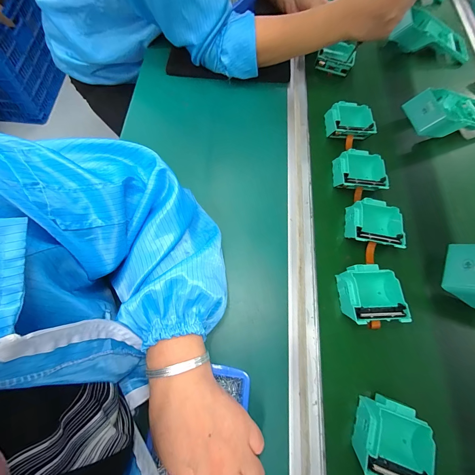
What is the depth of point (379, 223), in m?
0.387
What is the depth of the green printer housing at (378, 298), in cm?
36.5
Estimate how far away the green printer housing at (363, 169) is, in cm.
44.4
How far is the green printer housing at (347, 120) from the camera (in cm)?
48.7
